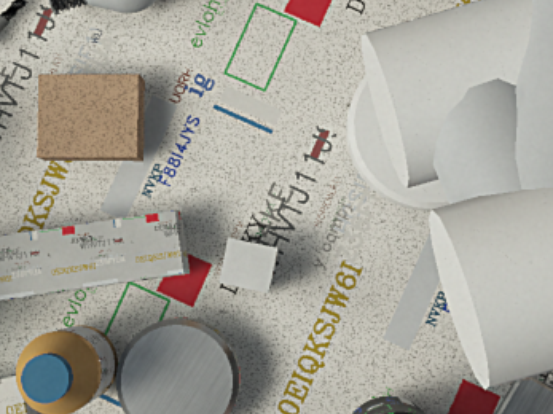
need distance the block at column 249, row 265 to point column 96, row 66 Answer: 7.5 inches.
What depth does the camera see the block at column 249, row 265 at? Answer: 29.4 inches.
distance point column 541, row 392 and point column 169, row 303 Answer: 10.5 inches.
Give me the direct distance from point column 45, row 374 to point column 370, row 174. Answer: 10.1 inches.
how far point column 80, row 120 from point column 56, row 13 Answer: 3.2 inches.
